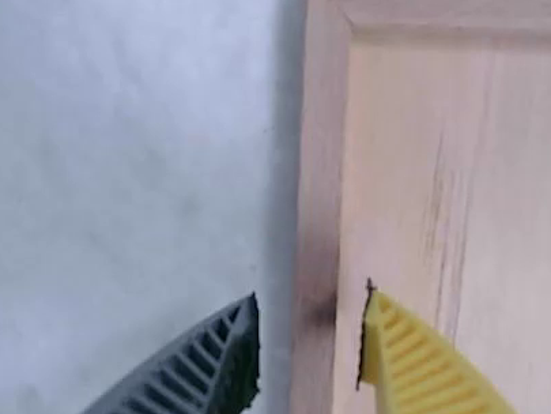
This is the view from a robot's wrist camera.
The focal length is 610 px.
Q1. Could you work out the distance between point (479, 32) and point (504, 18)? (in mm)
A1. around 5 mm

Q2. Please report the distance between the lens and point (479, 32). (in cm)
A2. around 12.4 cm

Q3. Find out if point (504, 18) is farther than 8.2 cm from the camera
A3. yes

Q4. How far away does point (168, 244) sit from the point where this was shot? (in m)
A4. around 0.137 m

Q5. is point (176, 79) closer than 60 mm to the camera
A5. no

